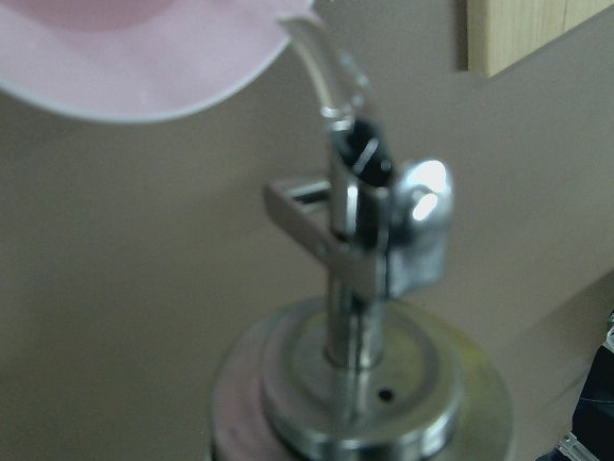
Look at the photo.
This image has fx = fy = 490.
Operator: depth of pixel (37, 22)
Tell me briefly.
Robot: Somewhere near 0.111 m.
Operator: Estimate, in the real 3D scene, the distance from pixel (484, 327) to pixel (441, 312). Answer in a sentence.
Robot: My estimate is 0.100 m.
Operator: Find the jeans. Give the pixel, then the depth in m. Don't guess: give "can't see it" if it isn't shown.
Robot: can't see it
